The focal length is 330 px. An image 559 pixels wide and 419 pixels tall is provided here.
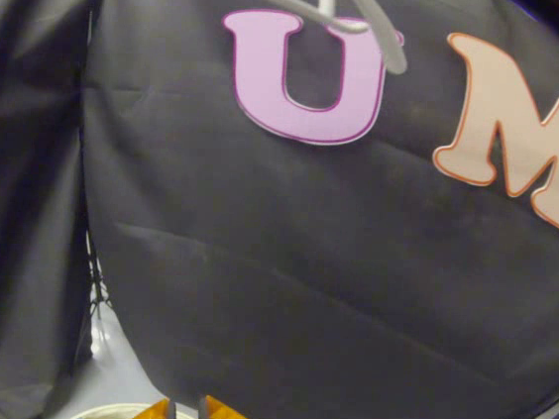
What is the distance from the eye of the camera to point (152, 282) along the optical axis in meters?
0.67

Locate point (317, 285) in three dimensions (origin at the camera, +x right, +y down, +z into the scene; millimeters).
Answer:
(78, 162, 595)

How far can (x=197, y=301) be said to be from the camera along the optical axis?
663mm

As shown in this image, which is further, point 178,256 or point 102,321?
point 102,321

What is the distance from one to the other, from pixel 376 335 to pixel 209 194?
0.47 meters

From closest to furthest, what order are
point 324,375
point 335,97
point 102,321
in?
point 335,97 < point 324,375 < point 102,321

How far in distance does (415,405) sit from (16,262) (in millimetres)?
1063

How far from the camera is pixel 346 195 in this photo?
546 mm

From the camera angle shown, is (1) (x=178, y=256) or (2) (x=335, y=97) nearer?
(2) (x=335, y=97)

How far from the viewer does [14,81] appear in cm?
41.3

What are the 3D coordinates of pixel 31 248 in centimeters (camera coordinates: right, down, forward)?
(-56.1, 7.6, 55.3)

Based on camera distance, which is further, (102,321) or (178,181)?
(102,321)

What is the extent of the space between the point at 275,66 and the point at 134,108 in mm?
306

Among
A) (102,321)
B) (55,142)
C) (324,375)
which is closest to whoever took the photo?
(55,142)

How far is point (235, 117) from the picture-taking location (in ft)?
1.87

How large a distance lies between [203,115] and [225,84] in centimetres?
8.2

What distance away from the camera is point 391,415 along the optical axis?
0.63 meters

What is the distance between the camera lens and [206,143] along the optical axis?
59.4cm

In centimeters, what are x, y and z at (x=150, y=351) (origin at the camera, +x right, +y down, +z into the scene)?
(-34.7, 44.5, 73.5)

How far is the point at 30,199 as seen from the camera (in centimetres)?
53.9

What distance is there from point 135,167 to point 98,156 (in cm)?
10.4

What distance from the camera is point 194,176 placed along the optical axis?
2.012 feet

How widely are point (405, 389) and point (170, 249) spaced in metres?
0.67
